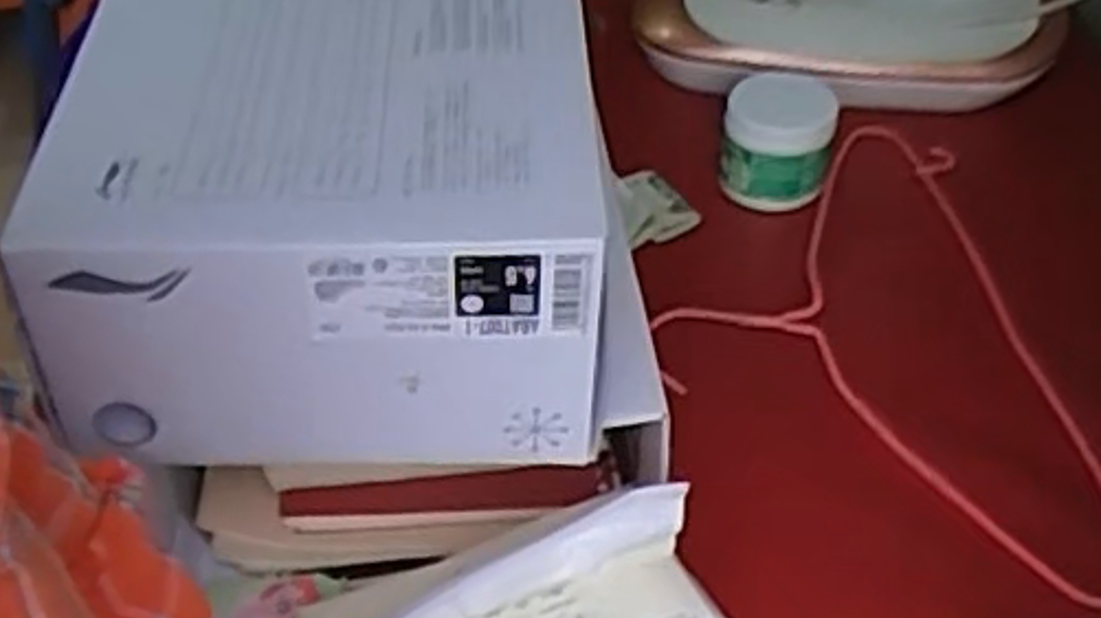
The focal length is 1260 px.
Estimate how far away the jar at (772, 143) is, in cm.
86.7
